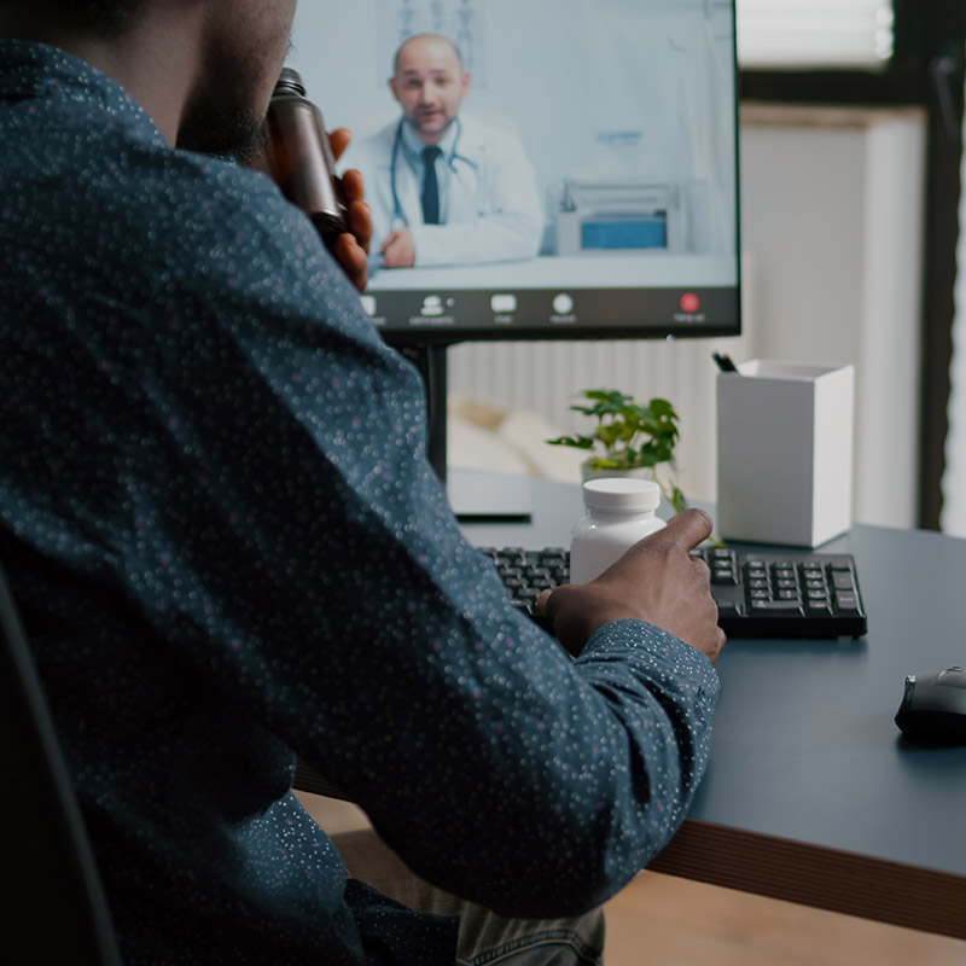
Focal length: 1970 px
### Confirm or deny: the white pen holder box at column 785, row 453 is wider than 0.1 ft. Answer yes or no.
Yes.

### check: width of the dark cylindrical object in hand at column 303, row 157 < 0.2 ft? Answer yes or no.
Yes.

